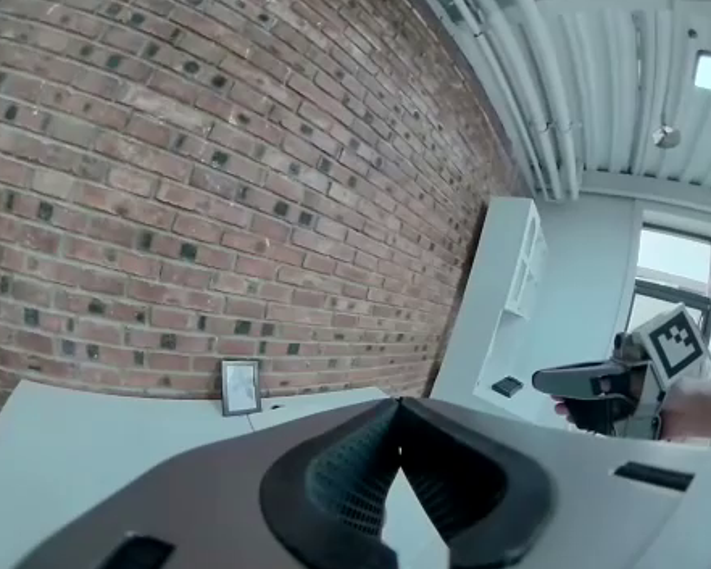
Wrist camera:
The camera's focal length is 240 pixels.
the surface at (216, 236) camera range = 23 inches.
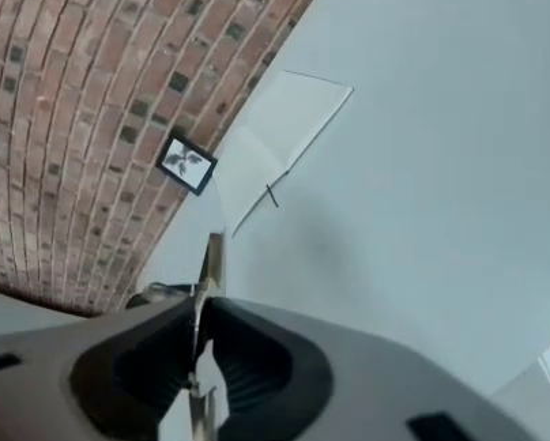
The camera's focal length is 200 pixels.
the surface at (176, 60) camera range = 14 inches.
